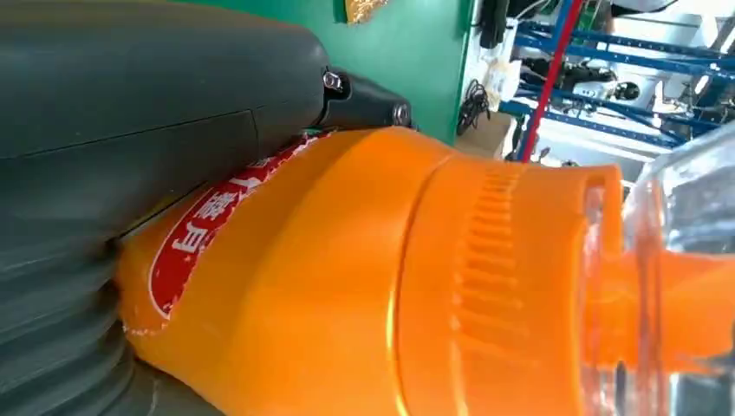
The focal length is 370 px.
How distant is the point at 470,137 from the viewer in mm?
913
